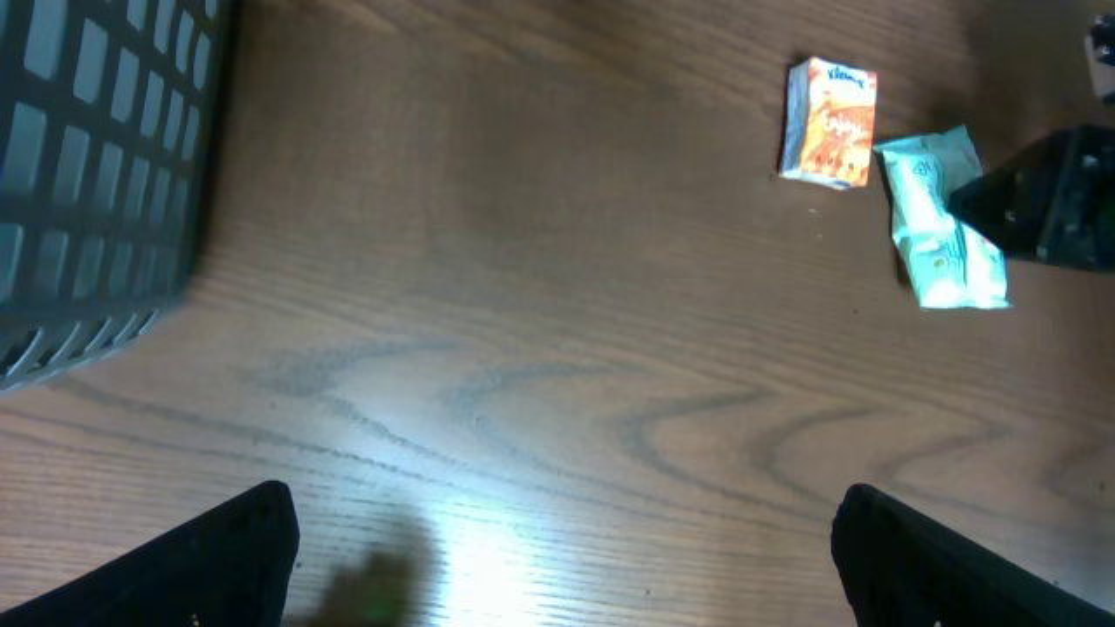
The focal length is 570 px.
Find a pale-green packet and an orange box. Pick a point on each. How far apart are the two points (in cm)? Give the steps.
Pale-green packet: pixel (953, 262), depth ≈ 37.4 cm
Orange box: pixel (833, 89), depth ≈ 35.1 cm
Difference in the image plane ≈ 14.0 cm
Depth difference = 37.4 - 35.1 = 2.3 cm
Distance = √(difference in the image plane² + depth difference²) = √(14.0² + 2.3²) = 14.2 cm
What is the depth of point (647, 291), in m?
0.37
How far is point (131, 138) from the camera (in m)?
0.24
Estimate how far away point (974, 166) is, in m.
0.37
